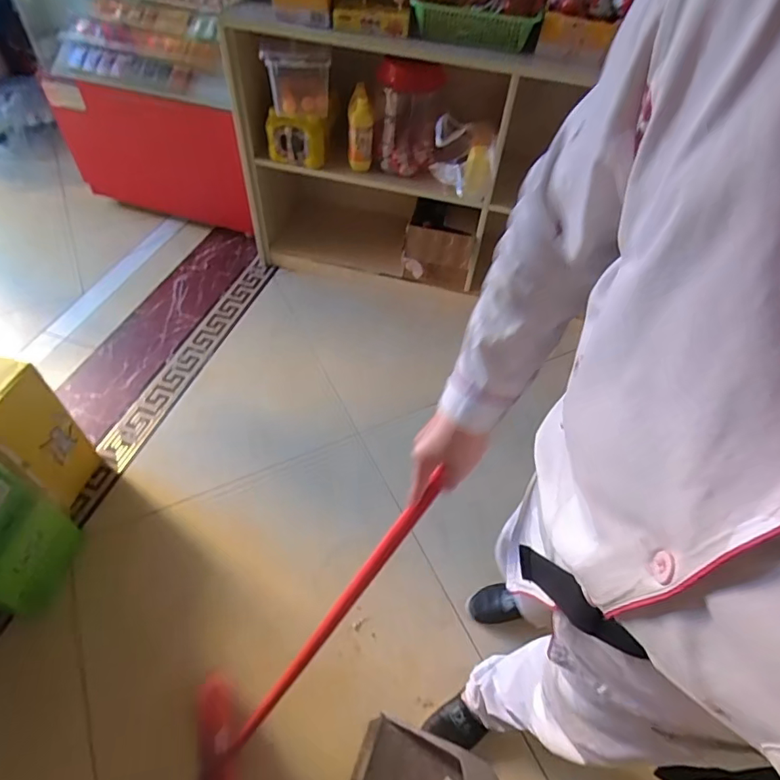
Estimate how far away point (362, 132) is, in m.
1.48
